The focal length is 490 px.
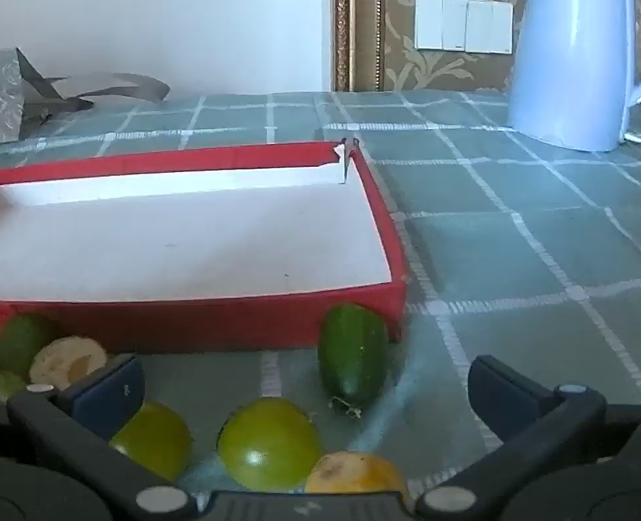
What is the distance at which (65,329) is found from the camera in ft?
0.692

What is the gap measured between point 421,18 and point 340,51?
14.4cm

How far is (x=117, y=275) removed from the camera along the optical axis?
28.1 cm

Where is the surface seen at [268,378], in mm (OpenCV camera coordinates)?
(-23, 54, 218)

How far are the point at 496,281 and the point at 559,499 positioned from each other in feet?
0.790

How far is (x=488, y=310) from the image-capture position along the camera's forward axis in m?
0.259

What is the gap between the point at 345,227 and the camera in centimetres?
32.8

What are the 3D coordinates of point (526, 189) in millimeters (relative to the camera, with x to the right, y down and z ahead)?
(179, -60, 397)

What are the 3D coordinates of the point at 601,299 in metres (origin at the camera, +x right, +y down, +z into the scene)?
(0.171, 0.025, 0.264)

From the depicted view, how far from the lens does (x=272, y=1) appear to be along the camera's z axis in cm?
74.5

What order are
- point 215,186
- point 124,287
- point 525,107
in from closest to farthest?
1. point 124,287
2. point 215,186
3. point 525,107

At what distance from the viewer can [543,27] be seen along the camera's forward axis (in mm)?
473

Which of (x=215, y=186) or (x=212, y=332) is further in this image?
(x=215, y=186)

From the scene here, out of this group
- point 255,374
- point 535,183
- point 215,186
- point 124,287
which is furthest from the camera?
point 535,183

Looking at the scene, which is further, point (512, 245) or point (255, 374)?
point (512, 245)

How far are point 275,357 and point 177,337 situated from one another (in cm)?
4.7

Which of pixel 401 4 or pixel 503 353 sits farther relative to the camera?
pixel 401 4

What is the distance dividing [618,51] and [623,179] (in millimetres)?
157

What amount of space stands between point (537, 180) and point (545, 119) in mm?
138

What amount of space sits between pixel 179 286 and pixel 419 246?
152mm

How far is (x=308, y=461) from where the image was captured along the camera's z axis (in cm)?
15.7

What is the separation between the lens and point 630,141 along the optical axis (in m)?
0.529

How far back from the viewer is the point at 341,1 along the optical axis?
2.185 feet
